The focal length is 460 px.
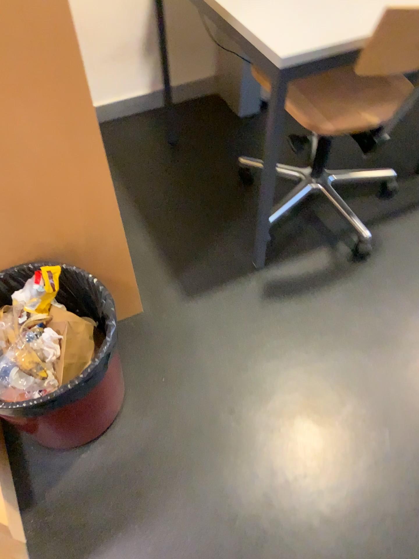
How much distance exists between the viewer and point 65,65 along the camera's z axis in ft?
2.67

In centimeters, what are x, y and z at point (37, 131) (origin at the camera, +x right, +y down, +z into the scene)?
(-33, -27, 88)

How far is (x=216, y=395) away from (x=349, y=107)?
35.7 inches

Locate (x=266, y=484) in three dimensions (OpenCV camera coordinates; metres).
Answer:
(0.14, 0.52, 1.15)

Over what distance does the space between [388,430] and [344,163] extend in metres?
1.04

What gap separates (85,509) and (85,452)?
136mm

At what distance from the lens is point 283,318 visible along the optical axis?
1441 mm

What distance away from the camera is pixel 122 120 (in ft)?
6.79

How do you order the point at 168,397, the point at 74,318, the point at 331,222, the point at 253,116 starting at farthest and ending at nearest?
the point at 253,116
the point at 331,222
the point at 168,397
the point at 74,318

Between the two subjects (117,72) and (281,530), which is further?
(117,72)

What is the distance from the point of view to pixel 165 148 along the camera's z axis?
1.97 m

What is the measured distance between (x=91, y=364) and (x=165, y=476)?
370 millimetres

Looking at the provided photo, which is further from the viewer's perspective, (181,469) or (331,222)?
(331,222)

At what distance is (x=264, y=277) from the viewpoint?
1.54m

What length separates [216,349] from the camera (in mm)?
1383

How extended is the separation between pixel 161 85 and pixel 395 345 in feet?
4.76

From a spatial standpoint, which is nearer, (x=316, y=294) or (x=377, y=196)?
(x=316, y=294)

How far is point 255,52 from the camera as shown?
3.44 ft

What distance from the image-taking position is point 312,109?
52.2 inches

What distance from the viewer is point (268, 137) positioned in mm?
1194

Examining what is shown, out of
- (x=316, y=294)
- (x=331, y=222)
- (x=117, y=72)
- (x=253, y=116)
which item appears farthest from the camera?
(x=253, y=116)

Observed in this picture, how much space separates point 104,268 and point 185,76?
1246mm

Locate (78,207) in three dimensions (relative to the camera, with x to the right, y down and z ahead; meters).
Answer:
(-0.30, -0.15, 1.06)
